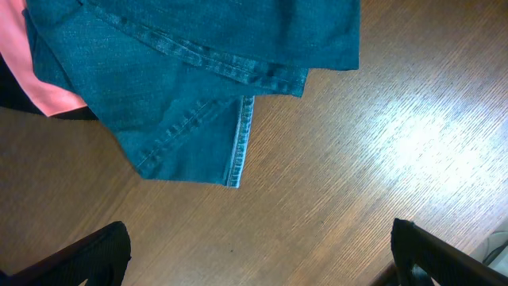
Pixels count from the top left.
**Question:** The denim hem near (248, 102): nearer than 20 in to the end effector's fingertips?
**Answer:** yep

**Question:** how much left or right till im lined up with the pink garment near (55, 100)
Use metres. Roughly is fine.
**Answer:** 0.18 m left

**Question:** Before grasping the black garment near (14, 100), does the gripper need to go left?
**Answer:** yep

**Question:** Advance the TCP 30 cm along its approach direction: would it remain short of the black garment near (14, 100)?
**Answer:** nope

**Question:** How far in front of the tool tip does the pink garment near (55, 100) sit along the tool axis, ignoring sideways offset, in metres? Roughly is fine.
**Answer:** around 0.16 m

